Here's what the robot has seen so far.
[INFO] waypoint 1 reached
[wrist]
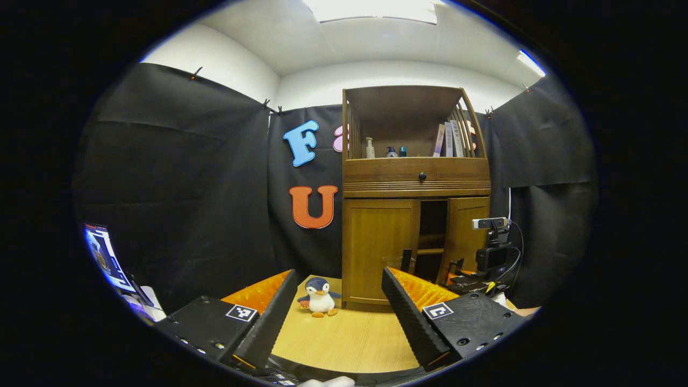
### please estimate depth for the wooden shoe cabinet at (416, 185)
51 centimeters

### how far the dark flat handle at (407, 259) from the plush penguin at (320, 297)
37 centimeters

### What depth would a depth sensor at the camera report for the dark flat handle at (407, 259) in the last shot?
50 centimeters

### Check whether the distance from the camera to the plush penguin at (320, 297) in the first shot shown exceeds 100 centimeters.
nope

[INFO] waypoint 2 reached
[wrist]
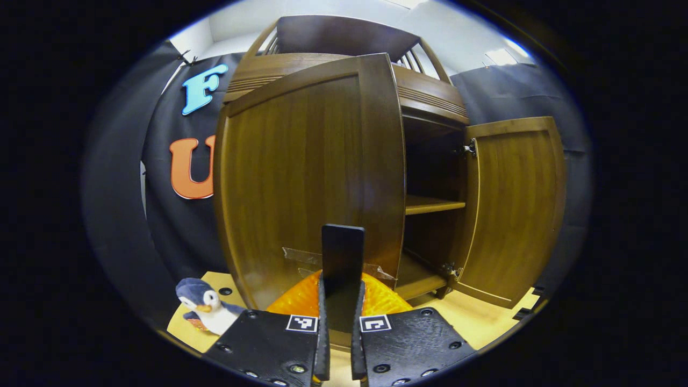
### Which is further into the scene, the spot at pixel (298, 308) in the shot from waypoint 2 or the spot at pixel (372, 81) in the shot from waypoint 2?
the spot at pixel (372, 81) in the shot from waypoint 2

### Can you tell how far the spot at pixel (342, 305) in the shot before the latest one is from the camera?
60 centimeters

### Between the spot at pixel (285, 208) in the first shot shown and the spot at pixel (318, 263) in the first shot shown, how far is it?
45 centimeters

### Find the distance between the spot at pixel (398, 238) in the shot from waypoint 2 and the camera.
13 centimeters

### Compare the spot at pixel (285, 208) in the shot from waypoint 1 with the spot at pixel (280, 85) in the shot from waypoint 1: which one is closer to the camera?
the spot at pixel (285, 208) in the shot from waypoint 1

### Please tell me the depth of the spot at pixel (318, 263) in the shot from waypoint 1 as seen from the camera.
102 centimeters

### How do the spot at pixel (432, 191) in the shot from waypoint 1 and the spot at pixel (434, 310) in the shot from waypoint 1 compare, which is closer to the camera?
the spot at pixel (434, 310) in the shot from waypoint 1

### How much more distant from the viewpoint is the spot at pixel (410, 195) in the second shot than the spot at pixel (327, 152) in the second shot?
39 centimeters

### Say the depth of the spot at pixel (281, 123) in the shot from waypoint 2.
16 centimeters

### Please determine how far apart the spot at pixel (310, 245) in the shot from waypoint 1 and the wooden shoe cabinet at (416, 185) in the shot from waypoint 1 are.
79 centimeters

